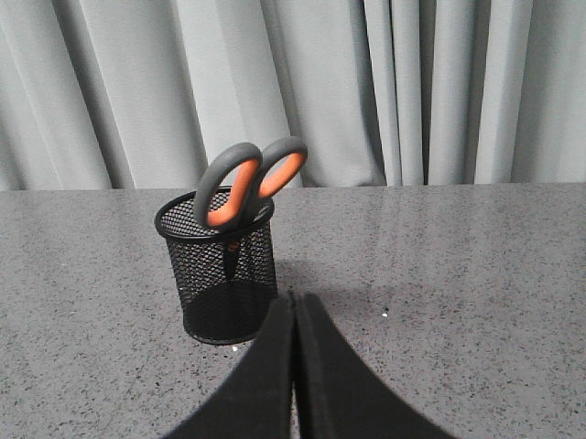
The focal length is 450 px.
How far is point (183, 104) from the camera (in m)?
0.622
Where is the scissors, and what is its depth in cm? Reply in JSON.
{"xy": [253, 187], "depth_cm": 27.6}
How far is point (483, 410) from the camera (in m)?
0.271
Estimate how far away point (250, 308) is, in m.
0.339
